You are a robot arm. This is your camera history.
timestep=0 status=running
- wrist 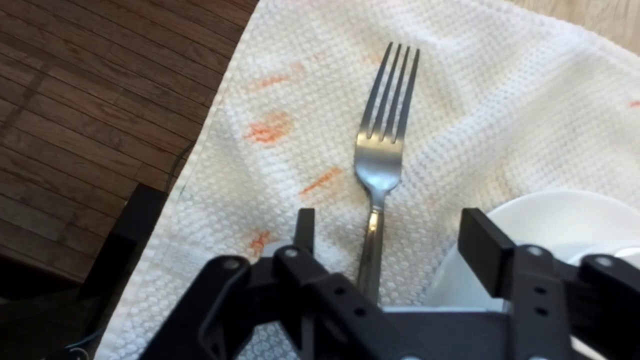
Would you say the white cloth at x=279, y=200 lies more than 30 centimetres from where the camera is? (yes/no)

No

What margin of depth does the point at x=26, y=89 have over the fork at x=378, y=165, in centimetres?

86.3 centimetres

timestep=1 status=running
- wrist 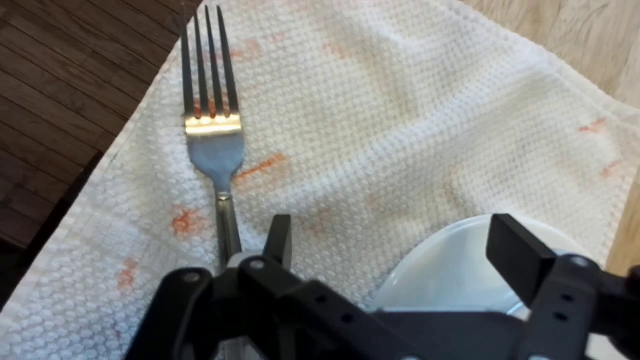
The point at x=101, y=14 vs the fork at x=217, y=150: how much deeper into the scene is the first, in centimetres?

88.8 centimetres

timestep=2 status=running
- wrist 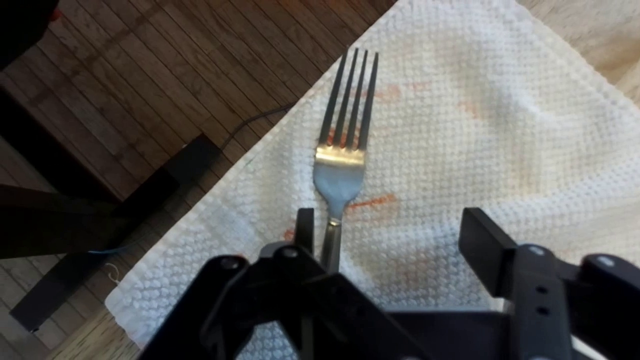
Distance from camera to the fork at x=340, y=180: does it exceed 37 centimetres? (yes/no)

No

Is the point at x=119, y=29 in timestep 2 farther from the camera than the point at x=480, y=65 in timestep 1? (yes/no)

Yes

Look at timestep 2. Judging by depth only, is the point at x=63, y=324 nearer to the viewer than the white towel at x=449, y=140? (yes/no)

No

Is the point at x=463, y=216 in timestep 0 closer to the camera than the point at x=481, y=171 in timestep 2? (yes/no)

Yes

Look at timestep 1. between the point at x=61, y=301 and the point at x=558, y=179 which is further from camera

The point at x=558, y=179

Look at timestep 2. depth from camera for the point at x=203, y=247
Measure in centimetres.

18.7 centimetres

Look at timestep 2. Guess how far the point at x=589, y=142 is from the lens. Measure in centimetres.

20.9 centimetres

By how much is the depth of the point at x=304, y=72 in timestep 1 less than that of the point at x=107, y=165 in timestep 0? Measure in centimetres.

86.8 centimetres

